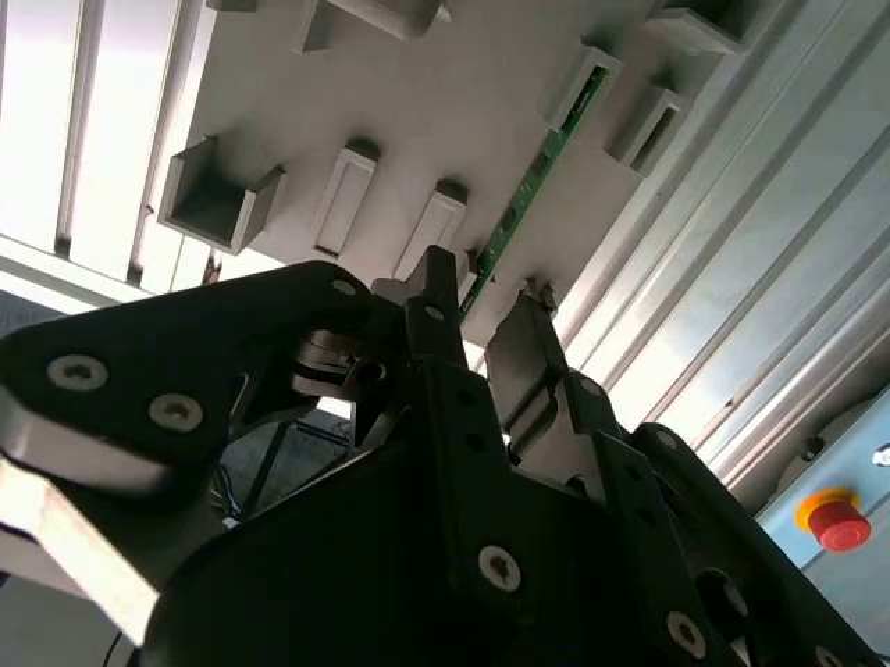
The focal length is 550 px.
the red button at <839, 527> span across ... 3 centimetres
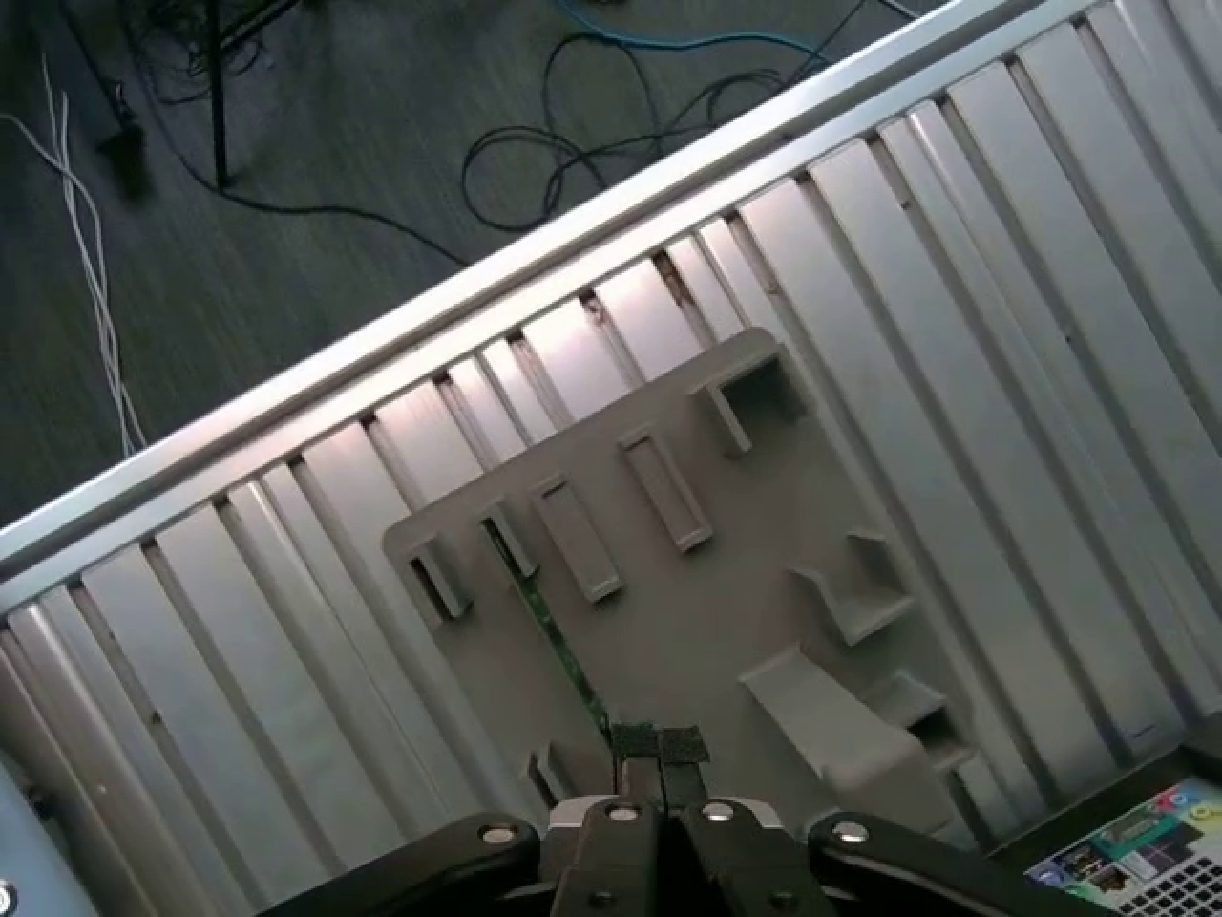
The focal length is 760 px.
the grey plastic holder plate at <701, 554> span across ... 19 centimetres
